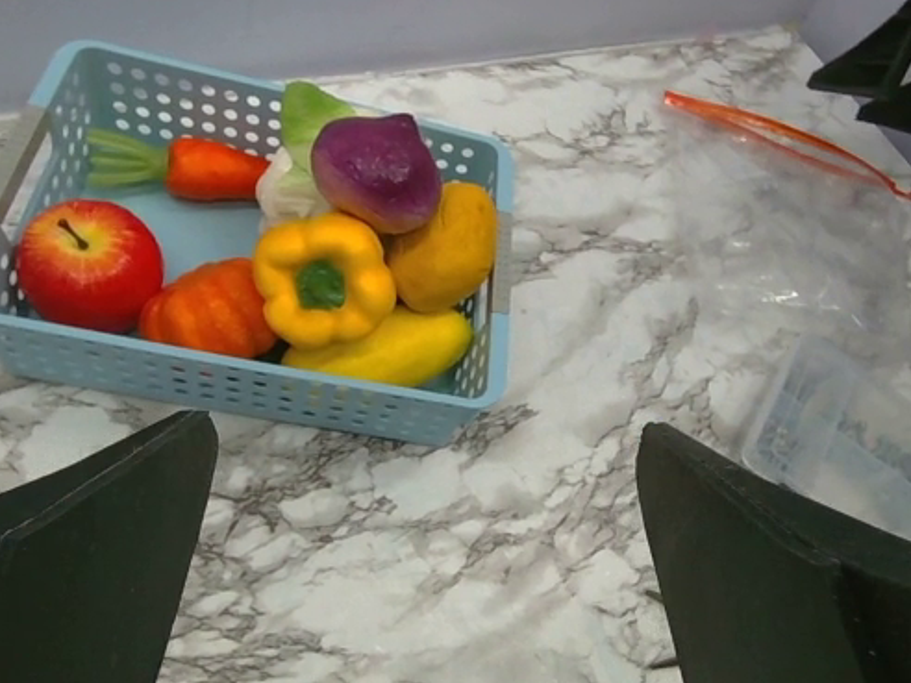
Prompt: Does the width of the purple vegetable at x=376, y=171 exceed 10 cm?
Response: no

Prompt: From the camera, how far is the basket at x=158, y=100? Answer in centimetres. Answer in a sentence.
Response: The basket at x=158, y=100 has a depth from the camera of 48.6 cm.

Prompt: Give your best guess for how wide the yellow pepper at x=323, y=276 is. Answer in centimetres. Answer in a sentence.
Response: The estimated width of the yellow pepper at x=323, y=276 is 6.6 cm.

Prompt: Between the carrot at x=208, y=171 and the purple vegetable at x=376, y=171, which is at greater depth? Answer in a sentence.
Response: Between the purple vegetable at x=376, y=171 and the carrot at x=208, y=171, the one that lies farther from the camera is the carrot.

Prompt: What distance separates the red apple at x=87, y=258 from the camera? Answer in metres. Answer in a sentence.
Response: The red apple at x=87, y=258 has a depth from the camera of 0.398 m.

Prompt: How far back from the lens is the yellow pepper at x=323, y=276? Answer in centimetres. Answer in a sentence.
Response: From the viewpoint of this photo, the yellow pepper at x=323, y=276 is 38.0 cm away.

